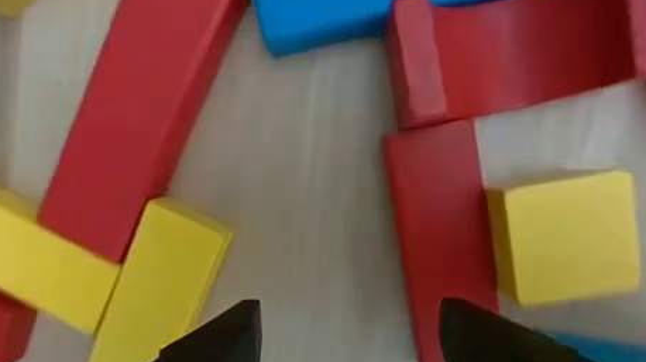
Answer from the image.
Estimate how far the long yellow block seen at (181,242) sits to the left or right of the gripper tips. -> 0.049 meters to the left
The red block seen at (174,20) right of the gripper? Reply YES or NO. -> NO
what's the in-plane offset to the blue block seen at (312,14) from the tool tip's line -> 0.010 meters to the left / 0.070 meters up
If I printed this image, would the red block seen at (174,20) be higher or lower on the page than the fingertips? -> higher
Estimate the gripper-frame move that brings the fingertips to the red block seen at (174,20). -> 0.048 meters to the left / 0.069 meters up / 0.044 meters forward
